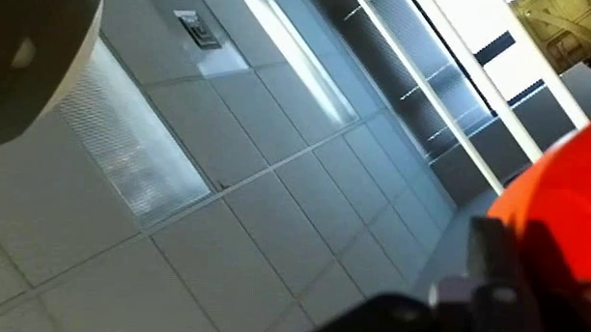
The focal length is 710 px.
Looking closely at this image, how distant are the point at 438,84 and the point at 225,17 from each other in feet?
7.54

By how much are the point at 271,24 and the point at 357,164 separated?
4.110 feet

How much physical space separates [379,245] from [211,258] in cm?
171.2

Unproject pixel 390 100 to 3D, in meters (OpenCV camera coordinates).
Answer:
(0.913, -0.621, 6.736)

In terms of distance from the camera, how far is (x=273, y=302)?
12.279ft

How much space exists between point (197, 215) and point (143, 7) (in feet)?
4.64

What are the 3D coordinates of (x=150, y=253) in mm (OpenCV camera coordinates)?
(-652, 399, 3284)

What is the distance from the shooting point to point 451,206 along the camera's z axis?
638.8 centimetres

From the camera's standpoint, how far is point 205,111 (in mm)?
4228

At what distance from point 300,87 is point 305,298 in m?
1.89

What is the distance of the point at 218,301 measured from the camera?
343.7 centimetres

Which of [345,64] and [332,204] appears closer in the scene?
[332,204]

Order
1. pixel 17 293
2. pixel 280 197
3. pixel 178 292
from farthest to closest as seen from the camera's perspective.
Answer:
1. pixel 280 197
2. pixel 178 292
3. pixel 17 293

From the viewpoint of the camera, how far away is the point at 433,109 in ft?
21.95

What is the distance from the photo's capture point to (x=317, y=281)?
163.04 inches

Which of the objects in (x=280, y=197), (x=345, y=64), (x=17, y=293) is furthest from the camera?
(x=345, y=64)

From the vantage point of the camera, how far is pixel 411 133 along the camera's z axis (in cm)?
673.2

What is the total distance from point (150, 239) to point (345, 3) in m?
3.94

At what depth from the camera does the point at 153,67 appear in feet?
13.42

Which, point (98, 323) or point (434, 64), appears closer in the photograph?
point (98, 323)

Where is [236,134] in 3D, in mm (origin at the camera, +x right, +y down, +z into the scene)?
(-350, -187, 4345)

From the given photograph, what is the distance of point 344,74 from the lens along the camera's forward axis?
6084 mm

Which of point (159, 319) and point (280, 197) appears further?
point (280, 197)
